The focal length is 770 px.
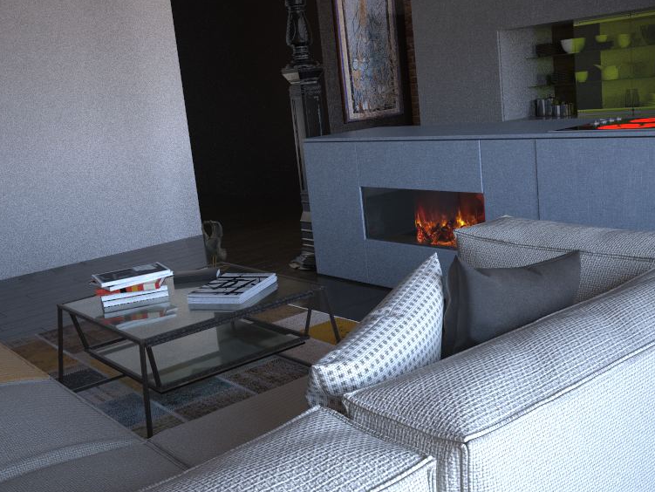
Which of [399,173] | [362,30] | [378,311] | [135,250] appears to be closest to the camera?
[378,311]

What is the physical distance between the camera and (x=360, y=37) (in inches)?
294

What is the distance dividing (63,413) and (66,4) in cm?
457

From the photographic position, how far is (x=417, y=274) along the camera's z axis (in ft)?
5.18

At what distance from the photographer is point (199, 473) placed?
3.35ft

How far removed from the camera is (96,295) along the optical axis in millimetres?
2916

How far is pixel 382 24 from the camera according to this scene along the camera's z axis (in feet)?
25.0

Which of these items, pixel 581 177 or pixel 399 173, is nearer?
pixel 581 177

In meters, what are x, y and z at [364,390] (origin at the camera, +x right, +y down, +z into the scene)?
(0.06, 0.23, 1.26)

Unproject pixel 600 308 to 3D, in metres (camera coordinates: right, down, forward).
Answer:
(0.53, 0.12, 1.51)

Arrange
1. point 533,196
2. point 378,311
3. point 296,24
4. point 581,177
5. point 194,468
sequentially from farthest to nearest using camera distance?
point 296,24 → point 533,196 → point 581,177 → point 378,311 → point 194,468

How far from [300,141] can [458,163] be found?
151 centimetres

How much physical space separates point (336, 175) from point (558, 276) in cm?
281

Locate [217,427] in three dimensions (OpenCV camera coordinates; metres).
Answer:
(-0.26, 0.42, 1.82)

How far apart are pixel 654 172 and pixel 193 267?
10.9 ft

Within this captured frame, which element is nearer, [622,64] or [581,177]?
[581,177]

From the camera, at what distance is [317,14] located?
7.19m

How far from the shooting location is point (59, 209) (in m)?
5.87

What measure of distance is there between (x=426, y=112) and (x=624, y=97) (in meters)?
1.77

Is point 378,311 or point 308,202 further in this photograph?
point 308,202

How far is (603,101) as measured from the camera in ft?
19.4

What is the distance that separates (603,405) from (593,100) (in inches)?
204

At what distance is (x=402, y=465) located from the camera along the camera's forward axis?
1005 mm
